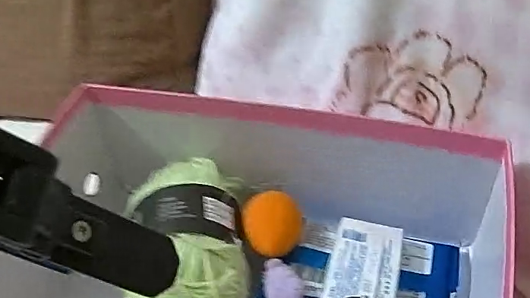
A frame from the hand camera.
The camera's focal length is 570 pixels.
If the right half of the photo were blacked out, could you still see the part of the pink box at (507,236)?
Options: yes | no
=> no
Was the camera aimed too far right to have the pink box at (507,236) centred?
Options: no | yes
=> no
